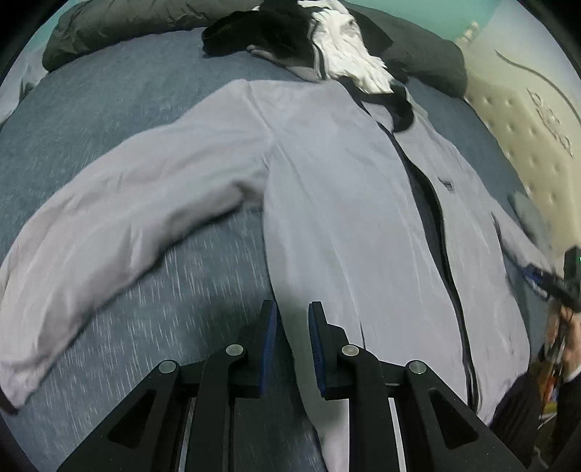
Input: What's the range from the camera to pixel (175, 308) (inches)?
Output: 6.3 inches
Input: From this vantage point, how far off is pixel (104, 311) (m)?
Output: 0.136 metres
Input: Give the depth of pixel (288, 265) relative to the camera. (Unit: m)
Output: 0.170 metres
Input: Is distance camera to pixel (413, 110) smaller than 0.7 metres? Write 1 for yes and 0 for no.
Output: 1
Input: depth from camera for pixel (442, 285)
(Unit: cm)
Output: 23.7 centimetres
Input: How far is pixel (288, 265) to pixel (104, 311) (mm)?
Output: 167 millimetres
